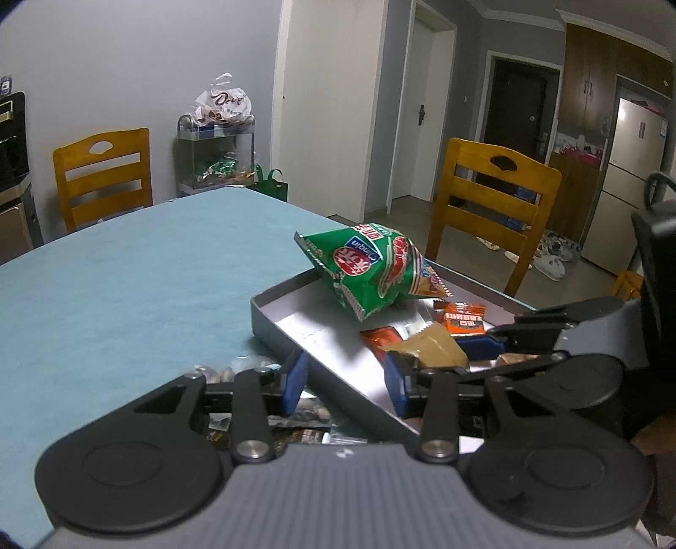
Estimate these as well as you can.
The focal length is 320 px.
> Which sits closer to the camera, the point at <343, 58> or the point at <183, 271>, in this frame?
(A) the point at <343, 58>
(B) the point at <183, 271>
(B)
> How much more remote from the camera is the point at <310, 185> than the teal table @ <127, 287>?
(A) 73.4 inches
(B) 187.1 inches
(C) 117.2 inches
(A)
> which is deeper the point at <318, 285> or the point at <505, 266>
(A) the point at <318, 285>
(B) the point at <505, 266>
(B)
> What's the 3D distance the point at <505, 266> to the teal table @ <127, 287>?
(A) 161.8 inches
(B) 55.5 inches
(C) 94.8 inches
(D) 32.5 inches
(C)
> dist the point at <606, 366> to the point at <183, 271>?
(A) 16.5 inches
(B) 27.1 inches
(A)
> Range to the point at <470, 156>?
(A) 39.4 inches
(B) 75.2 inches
(A)
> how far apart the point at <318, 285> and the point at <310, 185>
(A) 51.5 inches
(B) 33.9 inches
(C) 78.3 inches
(C)
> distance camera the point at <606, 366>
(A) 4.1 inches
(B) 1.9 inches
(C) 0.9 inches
(A)
